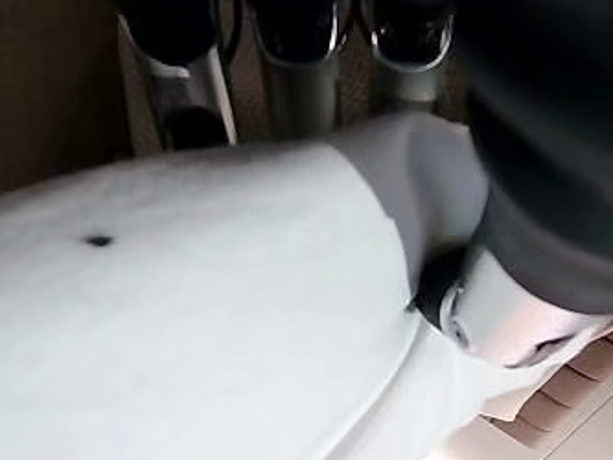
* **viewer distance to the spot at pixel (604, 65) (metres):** 0.069
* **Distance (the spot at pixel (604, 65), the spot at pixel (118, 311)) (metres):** 0.075
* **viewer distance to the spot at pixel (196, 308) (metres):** 0.099
